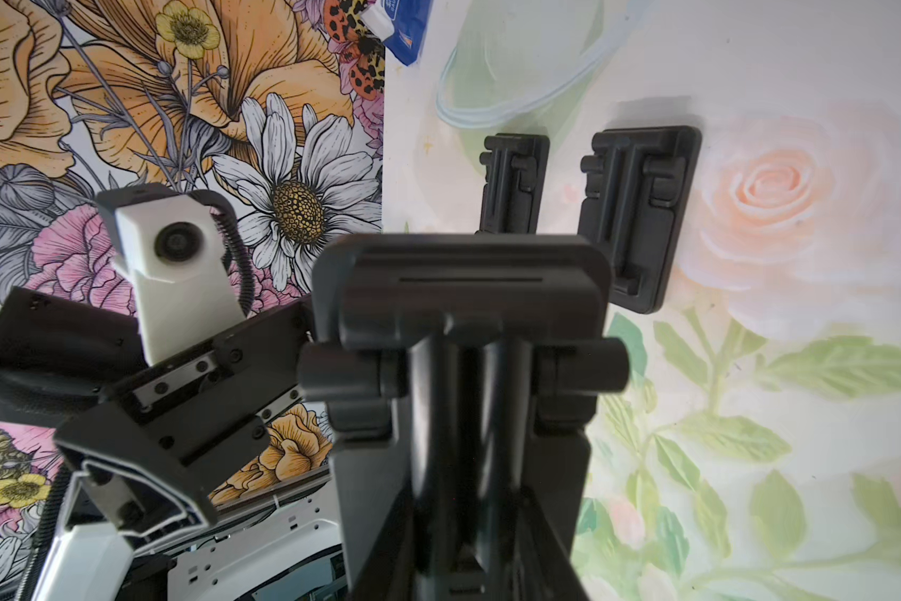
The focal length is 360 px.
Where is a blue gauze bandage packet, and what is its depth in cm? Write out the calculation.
Position in the image: (396, 17)
Endpoints: (377, 1), (429, 14)
Size in pixels = sqrt((429 - 377)**2 + (14 - 1)**2) = 54 px
Physical size ~ 6.8 cm
Depth = focal length * physical size / size in pixels = 360 * 6.8 / 54 = 45.3 cm
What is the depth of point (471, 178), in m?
0.414
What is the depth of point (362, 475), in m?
0.091
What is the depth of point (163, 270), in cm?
17.5
